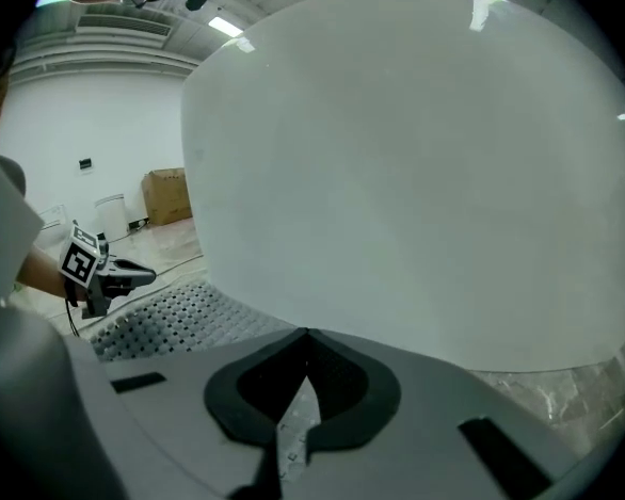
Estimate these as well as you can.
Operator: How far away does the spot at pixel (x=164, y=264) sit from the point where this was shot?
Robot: The spot at pixel (x=164, y=264) sits about 0.539 m away.
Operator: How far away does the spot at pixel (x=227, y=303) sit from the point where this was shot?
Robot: The spot at pixel (x=227, y=303) sits about 0.359 m away.
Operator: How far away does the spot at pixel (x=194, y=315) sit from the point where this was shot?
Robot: The spot at pixel (x=194, y=315) sits about 0.299 m away.
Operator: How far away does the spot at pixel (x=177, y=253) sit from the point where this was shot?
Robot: The spot at pixel (x=177, y=253) sits about 0.657 m away.
